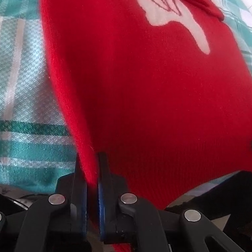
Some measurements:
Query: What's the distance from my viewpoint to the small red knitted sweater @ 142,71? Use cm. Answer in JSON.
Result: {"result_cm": 15.8}
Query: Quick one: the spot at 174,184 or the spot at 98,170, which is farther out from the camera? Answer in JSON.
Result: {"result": "spot at 174,184"}
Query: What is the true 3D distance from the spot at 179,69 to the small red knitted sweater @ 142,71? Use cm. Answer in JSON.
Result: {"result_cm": 4.8}
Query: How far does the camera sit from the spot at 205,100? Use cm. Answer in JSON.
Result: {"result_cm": 19.2}
